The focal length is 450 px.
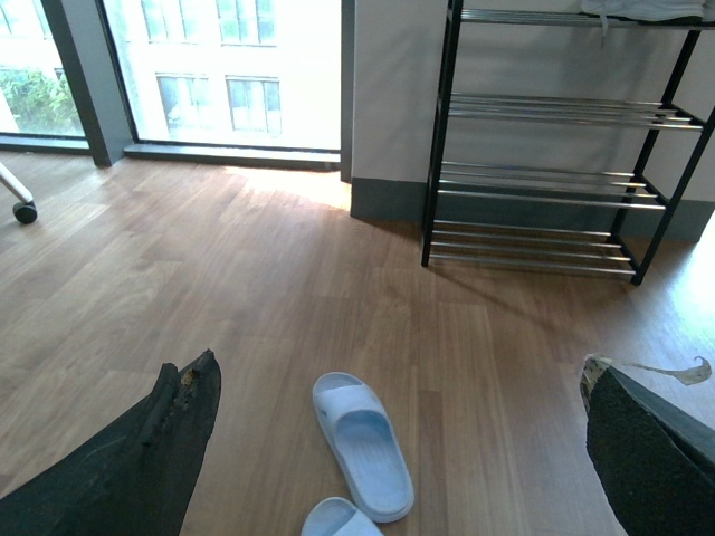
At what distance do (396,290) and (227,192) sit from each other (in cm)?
71.2

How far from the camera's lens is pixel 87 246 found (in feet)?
3.690

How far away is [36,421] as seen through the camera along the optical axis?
0.692m

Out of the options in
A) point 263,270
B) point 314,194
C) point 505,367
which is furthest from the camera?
point 314,194

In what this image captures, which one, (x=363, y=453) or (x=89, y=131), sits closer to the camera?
(x=363, y=453)

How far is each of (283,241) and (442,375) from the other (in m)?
0.573

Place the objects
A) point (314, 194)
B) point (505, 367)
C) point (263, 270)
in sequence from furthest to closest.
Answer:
point (314, 194)
point (263, 270)
point (505, 367)

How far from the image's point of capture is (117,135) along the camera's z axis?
1.590m

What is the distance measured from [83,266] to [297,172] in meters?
0.751

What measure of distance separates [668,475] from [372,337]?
78.5 cm

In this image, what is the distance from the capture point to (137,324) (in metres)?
0.886

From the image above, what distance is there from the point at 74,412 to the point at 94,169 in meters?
1.130

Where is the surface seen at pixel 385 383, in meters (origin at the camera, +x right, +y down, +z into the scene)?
(0.049, 0.185, 0.759)

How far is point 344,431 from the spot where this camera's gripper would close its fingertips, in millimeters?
592

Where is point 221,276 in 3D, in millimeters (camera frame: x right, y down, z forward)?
(-310, 4, 1022)

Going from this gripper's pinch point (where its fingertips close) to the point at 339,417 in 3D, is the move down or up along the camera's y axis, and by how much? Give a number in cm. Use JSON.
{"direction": "down", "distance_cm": 19.2}

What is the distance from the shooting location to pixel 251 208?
1311mm

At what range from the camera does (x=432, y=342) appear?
2.763ft

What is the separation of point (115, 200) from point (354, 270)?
0.813 m

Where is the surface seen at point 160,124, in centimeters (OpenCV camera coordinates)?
(-74.3, -56.7, 167.3)

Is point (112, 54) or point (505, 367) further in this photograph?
point (112, 54)

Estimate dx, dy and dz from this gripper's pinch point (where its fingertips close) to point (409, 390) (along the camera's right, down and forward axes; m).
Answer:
(0.079, 0.173, 0.647)

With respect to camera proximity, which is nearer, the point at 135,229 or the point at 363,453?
the point at 363,453

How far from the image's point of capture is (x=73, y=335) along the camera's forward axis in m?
0.856

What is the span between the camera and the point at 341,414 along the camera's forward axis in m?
0.671

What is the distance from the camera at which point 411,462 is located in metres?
0.644

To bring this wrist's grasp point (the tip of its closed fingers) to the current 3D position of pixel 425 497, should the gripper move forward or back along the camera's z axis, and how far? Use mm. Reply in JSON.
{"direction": "forward", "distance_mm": 502}
